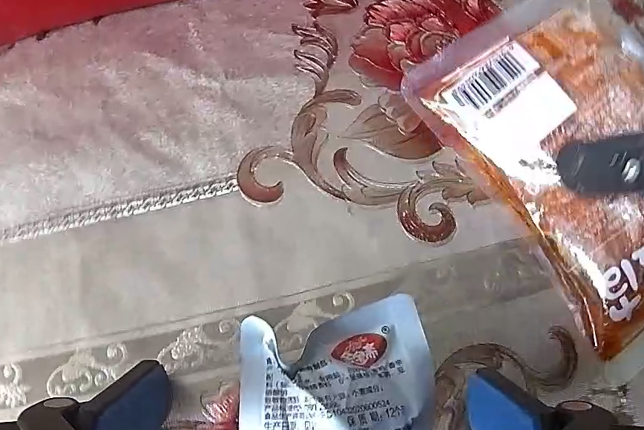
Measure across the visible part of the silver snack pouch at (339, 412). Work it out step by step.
Real span ≈ 5.3 cm
Edge pixels: (240, 412), (426, 412)
Span in pixels = 426 − 240 = 186 px
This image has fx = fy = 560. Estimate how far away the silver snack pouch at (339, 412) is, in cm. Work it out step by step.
Distance = focal length × real span / span in pixels = 560 × 5.3 / 186 = 16.0 cm
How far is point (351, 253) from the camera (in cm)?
17.9
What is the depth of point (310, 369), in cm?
15.3
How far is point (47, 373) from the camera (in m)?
0.152
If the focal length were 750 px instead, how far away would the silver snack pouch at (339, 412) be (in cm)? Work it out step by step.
Distance = focal length × real span / span in pixels = 750 × 5.3 / 186 = 21.4 cm
